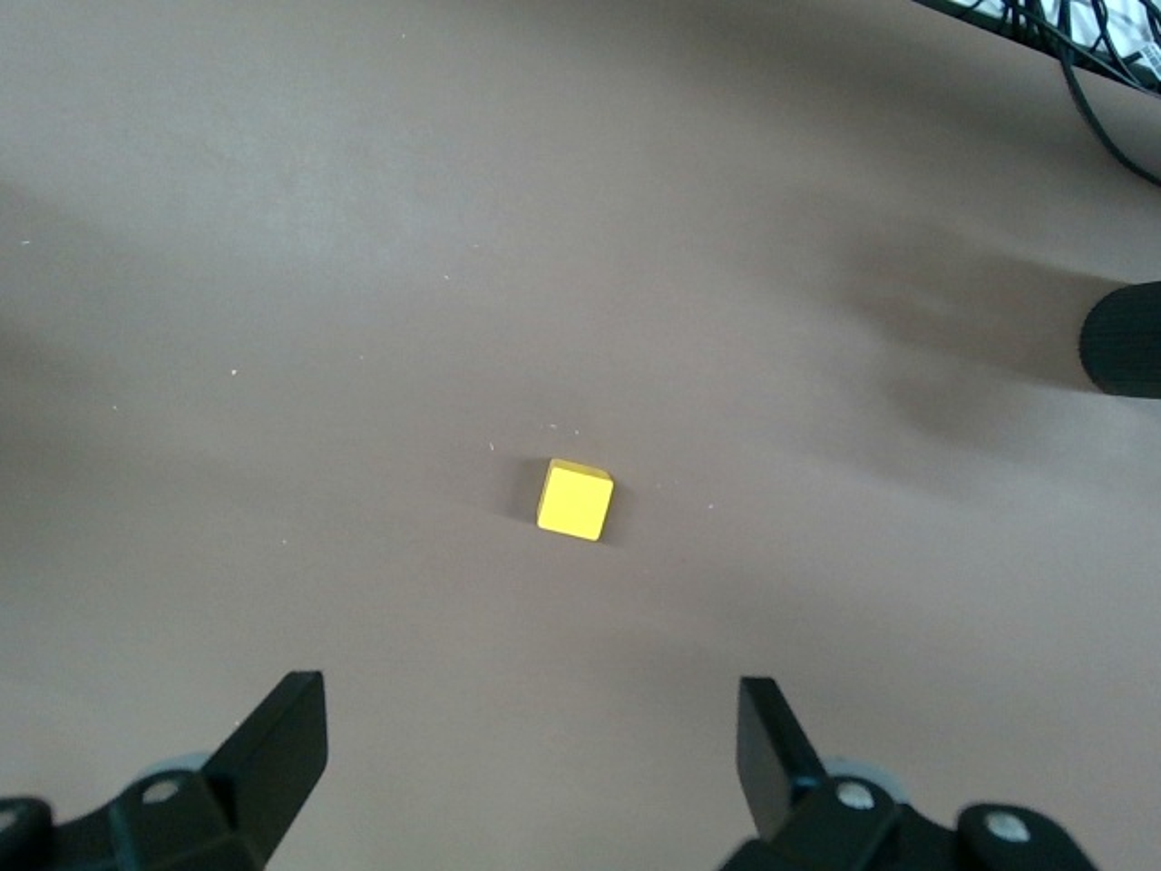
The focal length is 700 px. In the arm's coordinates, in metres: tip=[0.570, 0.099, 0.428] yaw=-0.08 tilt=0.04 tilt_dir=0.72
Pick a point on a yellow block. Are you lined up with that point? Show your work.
Yellow block: pixel (577, 490)
Where the gripper would land: (552, 472)
Error right in the picture ≈ 0.018 m
Error up in the picture ≈ -0.015 m
Picture right, in the arm's axes = (cos(yaw), sin(yaw)) = (cos(-0.08), sin(-0.08)) = (0.997, -0.080)
Picture up, in the arm's axes = (-sin(yaw), cos(yaw)) = (0.080, 0.997)
Move = error right · picture right + error up · picture up = 0.018 · (0.997, -0.080) + (-0.015) · (0.080, 0.997) = (0.017, -0.016) m
Goal = tip + move = (0.570, 0.099) + (0.017, -0.016) = (0.587, 0.083) m
Length of the move = √(0.017² + (-0.016)²) = 0.023 m
Lined up (within 0.02 m)? 0.023 ≥ 0.02, so no
